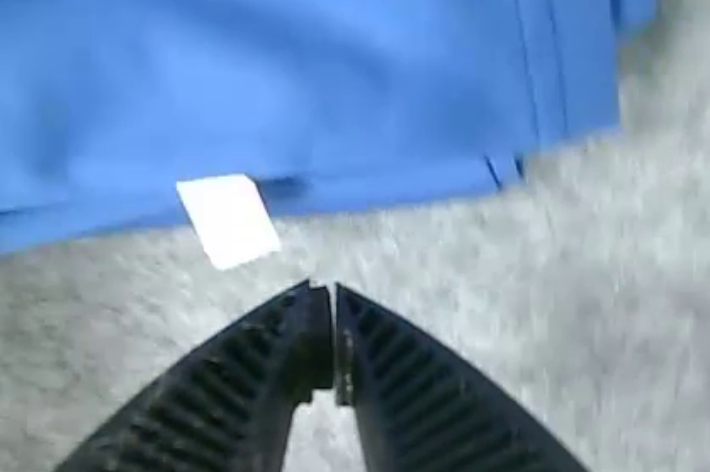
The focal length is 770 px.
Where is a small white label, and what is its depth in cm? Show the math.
Pixel: (226, 219)
Opposite edges: (211, 177), (249, 262)
Span in the image = sqrt((249 - 211)**2 + (262 - 177)**2) = 93 px
Physical span ~ 2.0 cm
Depth = focal length * physical span / span in the image = 770 * 2.0 / 93 = 16.6 cm
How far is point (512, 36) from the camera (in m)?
0.154
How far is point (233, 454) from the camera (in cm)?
9.3
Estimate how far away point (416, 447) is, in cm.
9.6
